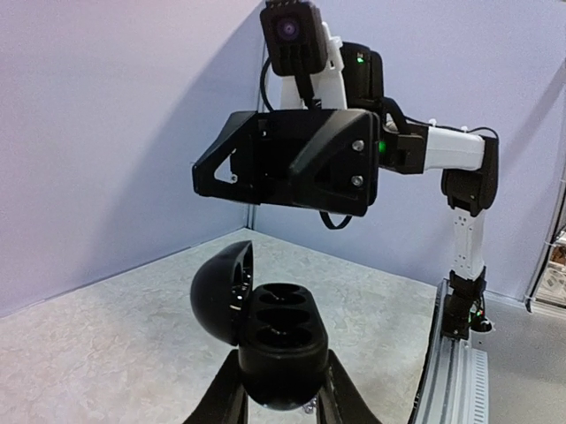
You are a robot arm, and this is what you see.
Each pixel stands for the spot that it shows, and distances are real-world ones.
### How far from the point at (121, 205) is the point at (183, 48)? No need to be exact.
45 centimetres.

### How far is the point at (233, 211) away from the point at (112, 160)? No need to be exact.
52 centimetres.

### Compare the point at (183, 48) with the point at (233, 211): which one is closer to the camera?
The point at (183, 48).

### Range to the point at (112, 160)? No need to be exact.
63 centimetres.

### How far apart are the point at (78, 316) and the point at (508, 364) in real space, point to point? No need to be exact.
90 centimetres.

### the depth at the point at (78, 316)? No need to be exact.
49 centimetres.

